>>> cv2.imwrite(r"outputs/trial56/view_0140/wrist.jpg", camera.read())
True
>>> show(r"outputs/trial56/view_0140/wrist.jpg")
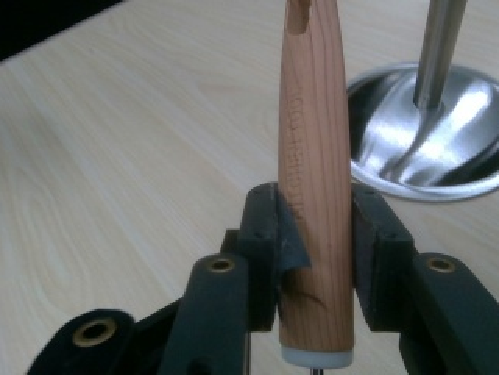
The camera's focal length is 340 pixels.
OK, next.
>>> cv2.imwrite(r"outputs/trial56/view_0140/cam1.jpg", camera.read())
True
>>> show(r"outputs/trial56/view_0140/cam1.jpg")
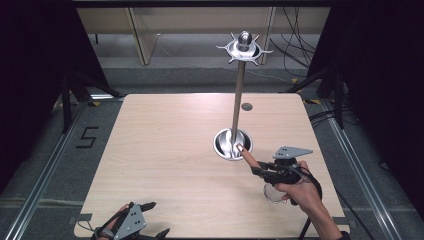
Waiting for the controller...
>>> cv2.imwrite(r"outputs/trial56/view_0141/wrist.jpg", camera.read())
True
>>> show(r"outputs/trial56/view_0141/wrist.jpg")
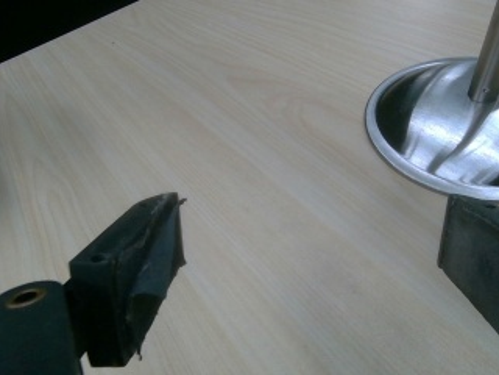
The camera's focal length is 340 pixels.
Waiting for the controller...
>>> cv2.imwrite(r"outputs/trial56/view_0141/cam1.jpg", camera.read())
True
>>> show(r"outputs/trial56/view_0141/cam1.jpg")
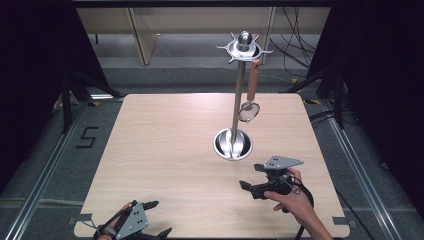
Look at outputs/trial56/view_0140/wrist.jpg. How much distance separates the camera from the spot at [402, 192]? 21.2 cm
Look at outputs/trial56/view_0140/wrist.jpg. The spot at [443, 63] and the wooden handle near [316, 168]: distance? 16.6 cm
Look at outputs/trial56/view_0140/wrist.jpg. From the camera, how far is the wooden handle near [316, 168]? 8.8 cm
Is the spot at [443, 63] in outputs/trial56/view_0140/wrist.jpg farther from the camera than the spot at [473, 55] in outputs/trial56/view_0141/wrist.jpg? nope
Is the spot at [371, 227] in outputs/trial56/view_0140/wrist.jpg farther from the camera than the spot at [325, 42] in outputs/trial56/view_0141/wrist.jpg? nope
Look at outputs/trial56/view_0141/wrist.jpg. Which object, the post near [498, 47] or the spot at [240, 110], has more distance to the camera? the spot at [240, 110]
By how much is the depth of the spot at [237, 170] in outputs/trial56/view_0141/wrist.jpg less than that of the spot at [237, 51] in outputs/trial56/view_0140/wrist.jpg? 11.8 cm
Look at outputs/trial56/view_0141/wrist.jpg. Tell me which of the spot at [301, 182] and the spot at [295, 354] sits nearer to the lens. the spot at [295, 354]
